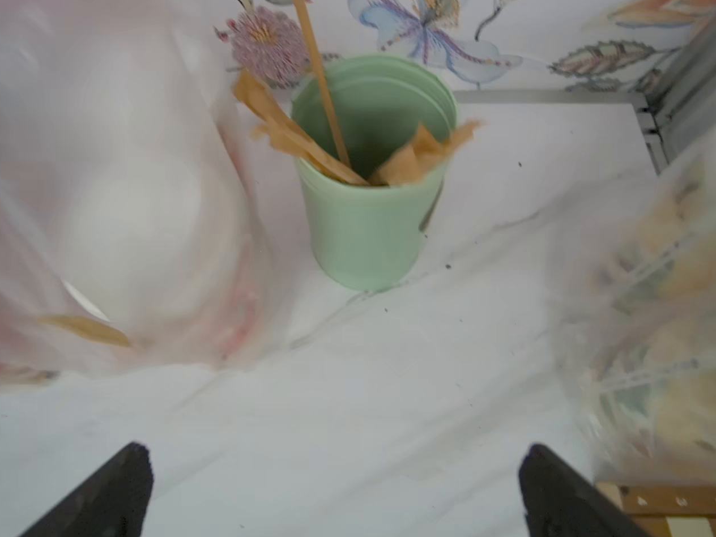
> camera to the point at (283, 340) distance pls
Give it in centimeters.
33.8 cm
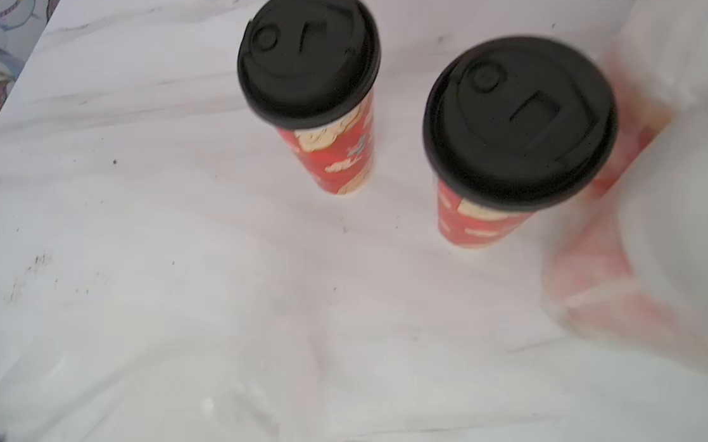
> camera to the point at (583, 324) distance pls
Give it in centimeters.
32.0 cm
